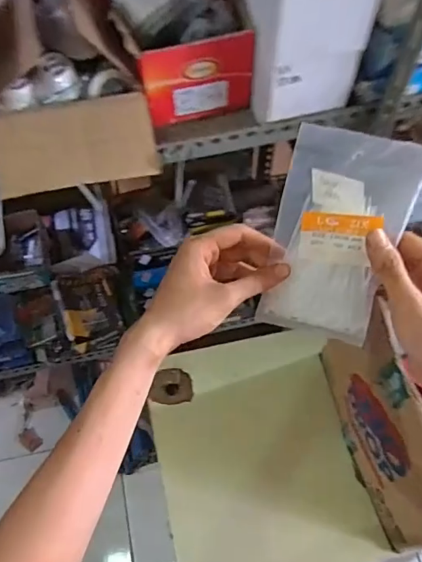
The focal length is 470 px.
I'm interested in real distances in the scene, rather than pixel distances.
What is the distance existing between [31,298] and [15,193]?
510mm

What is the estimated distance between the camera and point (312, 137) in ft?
1.180

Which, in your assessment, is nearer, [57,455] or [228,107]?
[57,455]

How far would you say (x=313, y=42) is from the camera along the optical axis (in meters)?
0.593

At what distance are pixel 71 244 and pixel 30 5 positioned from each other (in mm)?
611

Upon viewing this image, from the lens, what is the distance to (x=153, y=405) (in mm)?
781

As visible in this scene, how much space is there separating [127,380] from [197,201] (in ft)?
2.920

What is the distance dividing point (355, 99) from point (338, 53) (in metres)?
0.095

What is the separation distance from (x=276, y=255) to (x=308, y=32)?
0.317m

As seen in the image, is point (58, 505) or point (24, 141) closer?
point (58, 505)

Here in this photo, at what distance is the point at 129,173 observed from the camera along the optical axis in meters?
0.643

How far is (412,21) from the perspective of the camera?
1.946 feet

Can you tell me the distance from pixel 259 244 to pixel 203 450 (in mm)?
437

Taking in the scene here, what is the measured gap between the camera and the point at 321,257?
1.281 ft

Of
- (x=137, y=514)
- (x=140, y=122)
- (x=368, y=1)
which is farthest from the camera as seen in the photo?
(x=137, y=514)

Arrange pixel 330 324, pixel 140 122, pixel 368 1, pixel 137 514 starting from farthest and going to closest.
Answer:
pixel 137 514, pixel 140 122, pixel 368 1, pixel 330 324

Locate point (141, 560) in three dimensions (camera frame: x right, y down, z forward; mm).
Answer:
(-210, 840, 1322)

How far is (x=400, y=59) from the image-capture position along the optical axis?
0.627 m

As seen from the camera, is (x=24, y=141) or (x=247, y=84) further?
(x=247, y=84)

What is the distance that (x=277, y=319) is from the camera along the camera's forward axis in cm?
42.0

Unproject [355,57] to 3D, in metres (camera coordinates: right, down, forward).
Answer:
(0.176, -0.269, 0.624)

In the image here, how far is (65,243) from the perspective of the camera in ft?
3.904

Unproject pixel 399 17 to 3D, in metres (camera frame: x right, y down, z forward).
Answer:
(0.217, -0.300, 0.598)
